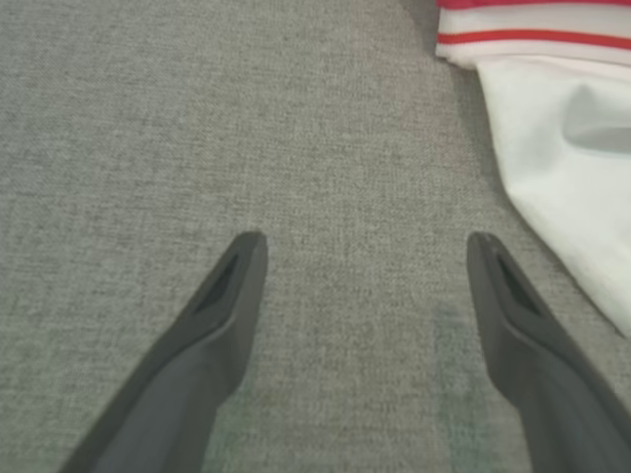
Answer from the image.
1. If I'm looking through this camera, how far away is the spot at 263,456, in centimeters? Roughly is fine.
10 centimeters.
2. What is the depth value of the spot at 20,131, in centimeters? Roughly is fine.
14 centimeters.
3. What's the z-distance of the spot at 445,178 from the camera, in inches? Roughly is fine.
5 inches.
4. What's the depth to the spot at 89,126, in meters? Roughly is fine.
0.14 meters.
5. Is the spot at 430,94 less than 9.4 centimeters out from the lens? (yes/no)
No.
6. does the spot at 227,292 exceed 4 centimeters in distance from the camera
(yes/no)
Yes.
